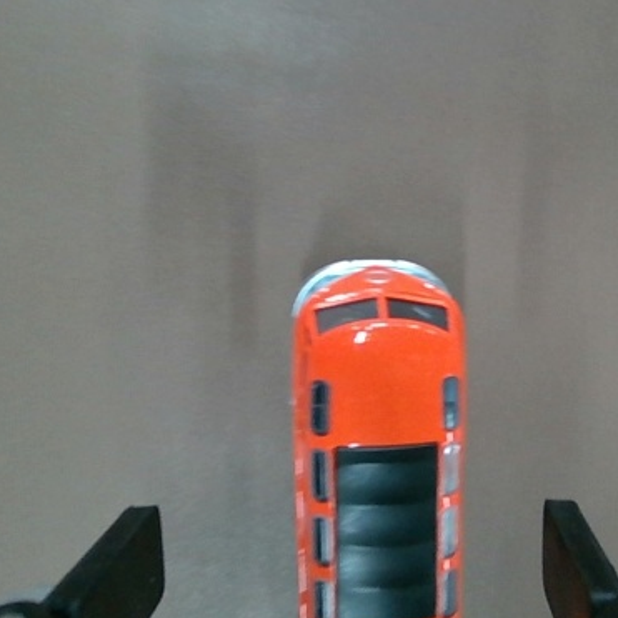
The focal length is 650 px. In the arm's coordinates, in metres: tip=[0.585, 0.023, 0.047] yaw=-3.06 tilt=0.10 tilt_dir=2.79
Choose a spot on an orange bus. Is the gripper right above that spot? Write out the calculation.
Orange bus: pixel (380, 448)
Going straight down, the gripper lands at: (355, 510)
Gap right in the picture ≈ 0.006 m
Gap up in the picture ≈ 0.017 m
Picture right, in the arm's axes = (cos(yaw), sin(yaw)) = (cos(-3.06), sin(-3.06)) = (-0.997, -0.082)
Picture up, in the arm's axes = (-sin(yaw), cos(yaw)) = (0.082, -0.997)
Move = gap right · picture right + gap up · picture up = 0.006 · (-0.997, -0.082) + 0.017 · (0.082, -0.997) = (-0.005, -0.017) m
Goal = tip + move = (0.585, 0.023) + (-0.005, -0.017) = (0.580, 0.006) m
Distance to move = √((-0.005)² + (-0.017)²) = 0.018 m
Lined up (within 0.02 m)? 0.018 < 0.02, so yes
